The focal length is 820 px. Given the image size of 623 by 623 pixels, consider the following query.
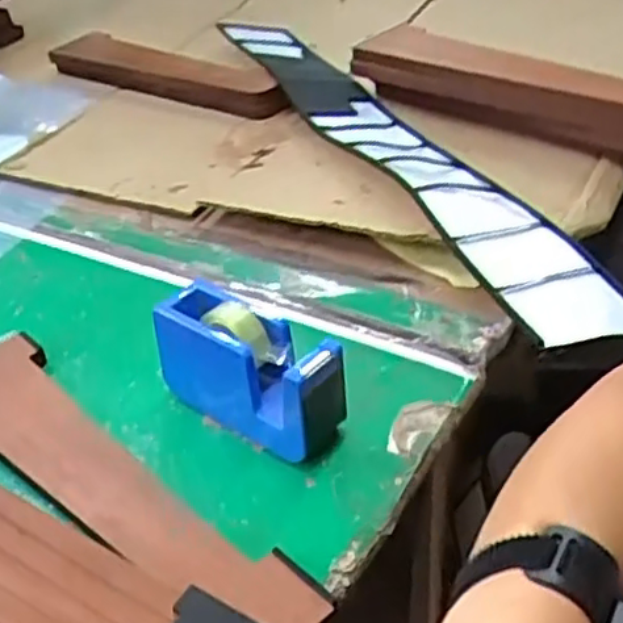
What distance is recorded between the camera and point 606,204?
722mm

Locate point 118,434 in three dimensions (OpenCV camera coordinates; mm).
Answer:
(-132, 84, 554)

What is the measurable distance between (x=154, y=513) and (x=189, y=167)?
0.42 meters

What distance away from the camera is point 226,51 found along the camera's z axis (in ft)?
3.34

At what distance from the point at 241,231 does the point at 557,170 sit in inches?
12.09

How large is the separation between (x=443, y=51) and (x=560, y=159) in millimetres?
169

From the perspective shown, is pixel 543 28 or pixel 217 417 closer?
pixel 217 417

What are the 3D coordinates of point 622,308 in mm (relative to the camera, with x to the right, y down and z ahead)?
(219, -2, 584)

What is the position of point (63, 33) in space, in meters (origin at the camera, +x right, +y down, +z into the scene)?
(-0.368, -0.413, 1.221)

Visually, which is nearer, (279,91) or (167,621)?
(167,621)

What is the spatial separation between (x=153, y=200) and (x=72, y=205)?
0.08m

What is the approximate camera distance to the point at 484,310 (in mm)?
629

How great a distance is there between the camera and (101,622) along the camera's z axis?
390 mm

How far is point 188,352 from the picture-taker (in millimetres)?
540

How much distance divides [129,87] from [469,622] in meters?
0.82

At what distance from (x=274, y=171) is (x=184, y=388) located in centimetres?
30.7

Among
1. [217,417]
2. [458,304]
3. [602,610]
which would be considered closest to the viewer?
[602,610]

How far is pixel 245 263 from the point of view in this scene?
2.318ft

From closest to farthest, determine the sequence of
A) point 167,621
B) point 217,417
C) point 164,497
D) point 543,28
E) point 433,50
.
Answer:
point 167,621
point 164,497
point 217,417
point 433,50
point 543,28

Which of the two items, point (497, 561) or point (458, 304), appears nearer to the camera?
point (497, 561)

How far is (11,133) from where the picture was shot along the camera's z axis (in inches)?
35.37

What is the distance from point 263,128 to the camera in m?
0.90

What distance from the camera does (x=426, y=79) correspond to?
835mm
